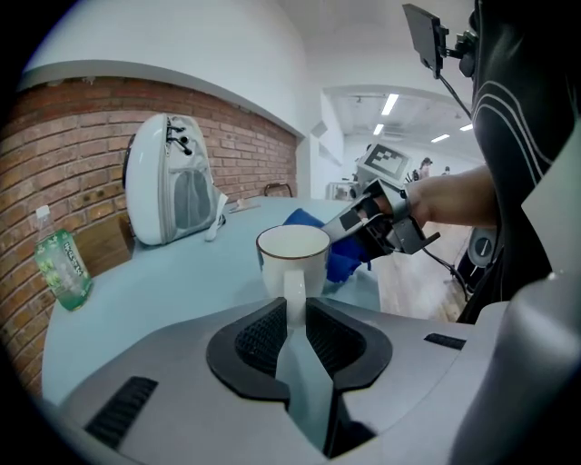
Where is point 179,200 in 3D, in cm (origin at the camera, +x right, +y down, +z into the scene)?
(-30.5, -8.5, 29.8)

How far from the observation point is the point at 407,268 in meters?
1.346

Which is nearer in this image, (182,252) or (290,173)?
(182,252)

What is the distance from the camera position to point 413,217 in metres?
0.149

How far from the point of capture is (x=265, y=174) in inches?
46.12

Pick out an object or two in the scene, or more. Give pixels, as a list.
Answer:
- brick wall [82, 182]

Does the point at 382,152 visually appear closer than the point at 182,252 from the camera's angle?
Yes

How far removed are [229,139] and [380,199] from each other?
3.190 ft

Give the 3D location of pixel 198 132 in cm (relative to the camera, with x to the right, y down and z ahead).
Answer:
(-29.1, -30.5, 31.3)

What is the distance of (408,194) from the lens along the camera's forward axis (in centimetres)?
13.8

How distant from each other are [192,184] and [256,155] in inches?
33.60

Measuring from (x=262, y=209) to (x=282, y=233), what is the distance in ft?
1.730

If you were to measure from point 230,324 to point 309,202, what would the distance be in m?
0.792

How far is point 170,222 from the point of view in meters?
0.295

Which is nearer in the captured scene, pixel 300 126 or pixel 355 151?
pixel 300 126

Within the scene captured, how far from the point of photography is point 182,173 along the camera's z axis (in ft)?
0.954

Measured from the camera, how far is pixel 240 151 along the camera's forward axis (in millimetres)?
856

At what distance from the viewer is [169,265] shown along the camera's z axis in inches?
9.16
